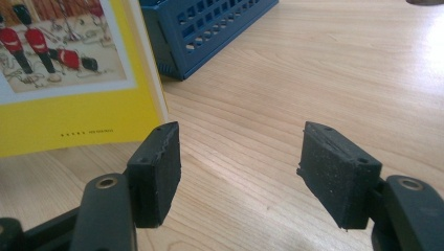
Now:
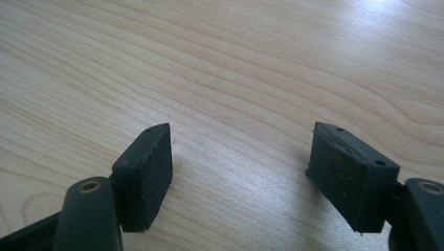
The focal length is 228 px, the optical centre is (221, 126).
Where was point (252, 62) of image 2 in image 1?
hidden
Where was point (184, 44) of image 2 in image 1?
[267, 129]
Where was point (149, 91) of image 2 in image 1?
[245, 167]
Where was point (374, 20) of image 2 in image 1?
[433, 103]
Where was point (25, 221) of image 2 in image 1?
out of view
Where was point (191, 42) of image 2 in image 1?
[272, 127]
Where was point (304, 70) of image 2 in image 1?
[369, 150]
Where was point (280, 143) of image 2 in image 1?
hidden
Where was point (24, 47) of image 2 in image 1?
hidden
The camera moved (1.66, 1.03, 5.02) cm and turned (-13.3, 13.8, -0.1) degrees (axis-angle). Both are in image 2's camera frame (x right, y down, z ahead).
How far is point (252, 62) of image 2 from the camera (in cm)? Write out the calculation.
In image 1: hidden, so can't triangulate
Depth by eye ≈ 14.0 cm
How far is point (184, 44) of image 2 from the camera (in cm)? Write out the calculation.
In image 1: (267, 129)
Lens distortion: small
Without the rotation = (267, 129) rotated by (13.3, -13.8, 0.1) degrees = (212, 75)
Shift in y = 75 - 44 = 31 px
Pixels from centre = 75 - 126 = -51 px
Depth = (focal length · move down - pixels from centre · move ahead) / shift = (228 · 1.03 - (-51) · 5.02) / 31 = (234.84 - (-256.02)) / 31 = 490.86 / 31 = 15.8 cm
